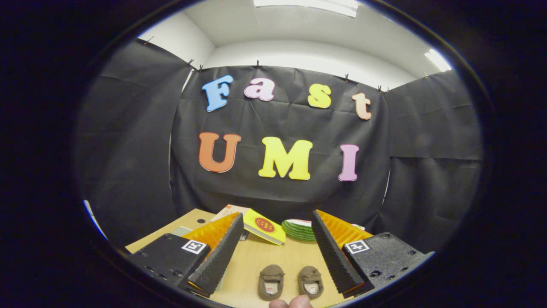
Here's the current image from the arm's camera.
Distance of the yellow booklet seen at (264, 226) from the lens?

65.2cm

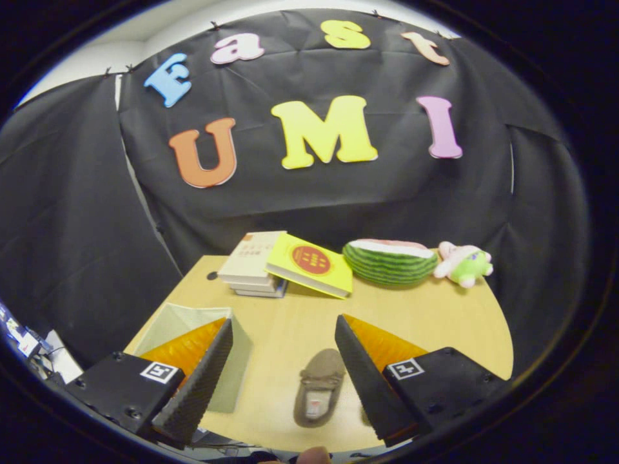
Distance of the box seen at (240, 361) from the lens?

36.6cm

